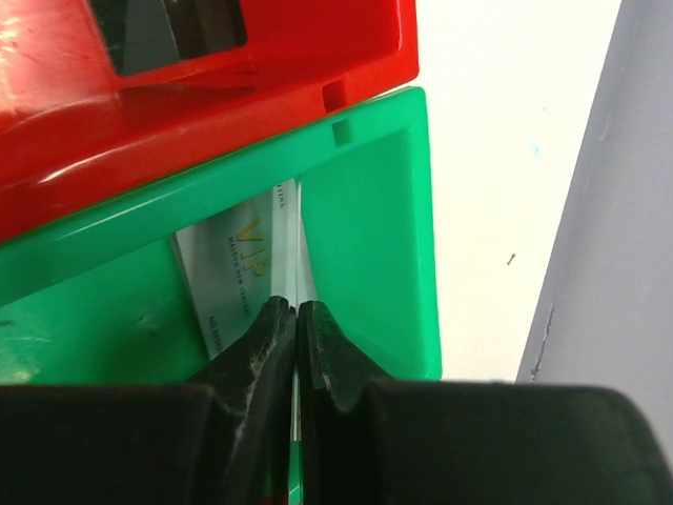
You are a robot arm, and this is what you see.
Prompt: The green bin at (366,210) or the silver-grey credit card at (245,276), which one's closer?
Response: green bin

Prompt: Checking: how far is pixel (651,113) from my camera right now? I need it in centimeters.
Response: 39.3

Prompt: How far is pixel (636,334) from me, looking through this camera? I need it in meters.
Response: 0.406

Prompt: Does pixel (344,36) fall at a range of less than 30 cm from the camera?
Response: yep

